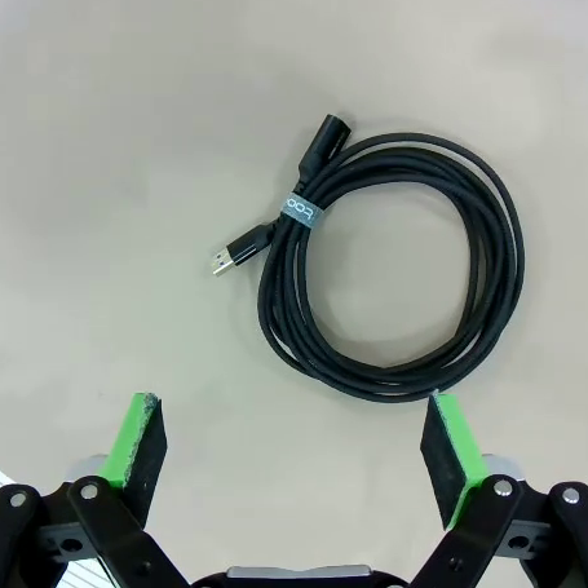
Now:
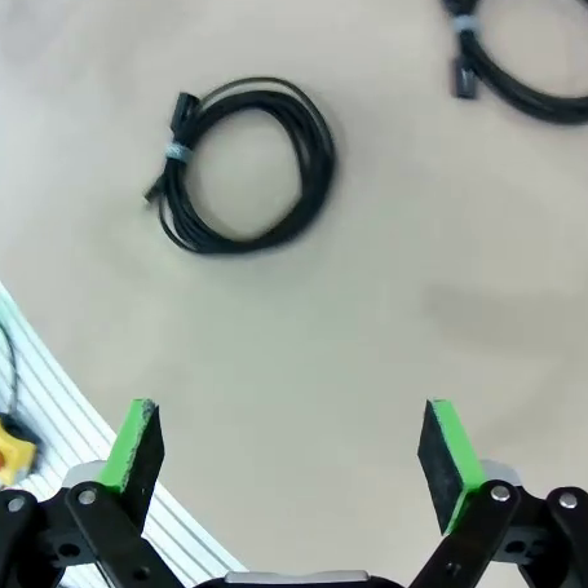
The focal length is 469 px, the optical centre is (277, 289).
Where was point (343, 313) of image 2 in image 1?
[44, 212]
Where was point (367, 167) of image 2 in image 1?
[35, 54]
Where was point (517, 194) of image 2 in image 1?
[192, 12]
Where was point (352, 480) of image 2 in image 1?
[116, 394]
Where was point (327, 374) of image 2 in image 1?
[50, 283]
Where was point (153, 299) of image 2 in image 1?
out of view
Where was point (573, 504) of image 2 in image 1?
on the gripper
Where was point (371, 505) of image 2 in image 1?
hidden
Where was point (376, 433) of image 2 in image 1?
[118, 334]
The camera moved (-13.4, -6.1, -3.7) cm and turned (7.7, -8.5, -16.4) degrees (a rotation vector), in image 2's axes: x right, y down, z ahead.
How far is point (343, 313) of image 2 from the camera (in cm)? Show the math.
In image 1: (44, 212)
Lens distortion: too large to triangulate
Depth: about 32.2 cm
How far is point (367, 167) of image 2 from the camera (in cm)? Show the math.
In image 1: (35, 54)
Lens distortion: too large to triangulate
Depth: about 31.6 cm
